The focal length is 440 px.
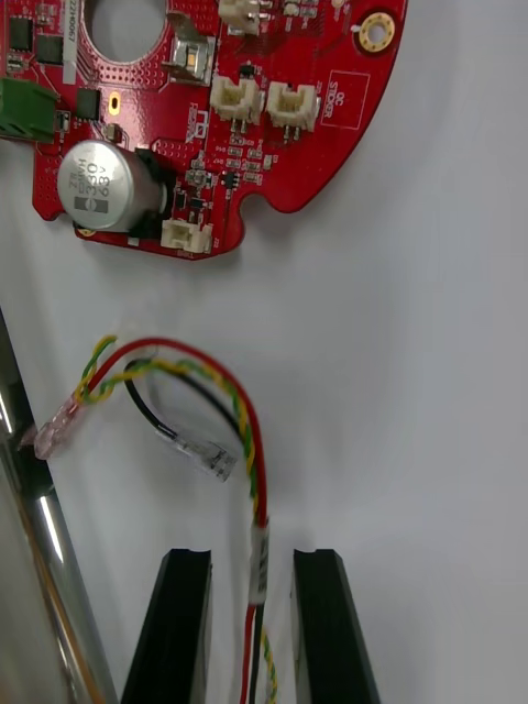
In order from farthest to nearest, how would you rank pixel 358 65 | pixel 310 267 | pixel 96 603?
pixel 96 603 → pixel 310 267 → pixel 358 65

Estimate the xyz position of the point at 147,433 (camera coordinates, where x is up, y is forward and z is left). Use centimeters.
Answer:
(-2.2, 11.7, 2.9)

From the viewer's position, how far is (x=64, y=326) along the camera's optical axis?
110 mm

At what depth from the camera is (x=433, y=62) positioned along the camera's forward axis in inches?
3.55

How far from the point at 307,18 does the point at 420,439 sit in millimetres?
96

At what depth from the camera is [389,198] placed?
3.85 inches

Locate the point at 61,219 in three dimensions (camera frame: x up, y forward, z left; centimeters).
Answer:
(3.2, 10.4, 4.7)

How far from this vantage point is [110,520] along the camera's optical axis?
125 mm

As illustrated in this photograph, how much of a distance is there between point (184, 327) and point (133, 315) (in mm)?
13

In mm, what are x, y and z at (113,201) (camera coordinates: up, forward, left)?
(27, 78, 25)

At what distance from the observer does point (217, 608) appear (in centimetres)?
13.1

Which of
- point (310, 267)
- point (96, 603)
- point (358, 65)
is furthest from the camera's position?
point (96, 603)

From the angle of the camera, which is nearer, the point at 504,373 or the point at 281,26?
the point at 281,26

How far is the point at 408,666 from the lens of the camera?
0.13 metres

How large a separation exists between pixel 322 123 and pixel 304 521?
0.10 meters

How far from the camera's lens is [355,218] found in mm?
99

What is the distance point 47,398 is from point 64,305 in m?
0.03

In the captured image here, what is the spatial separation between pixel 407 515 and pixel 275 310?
6.7 centimetres

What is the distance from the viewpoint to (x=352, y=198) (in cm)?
9.8

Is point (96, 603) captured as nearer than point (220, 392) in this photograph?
No

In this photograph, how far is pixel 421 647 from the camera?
0.427 feet

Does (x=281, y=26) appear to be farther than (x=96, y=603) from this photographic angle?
No

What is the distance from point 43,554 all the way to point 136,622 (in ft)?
0.12
